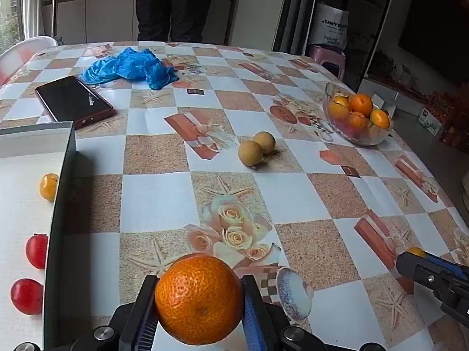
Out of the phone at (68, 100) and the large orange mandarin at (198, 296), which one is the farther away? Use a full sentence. Between the phone at (68, 100) and the large orange mandarin at (198, 296), the one lying at greater depth is the phone.
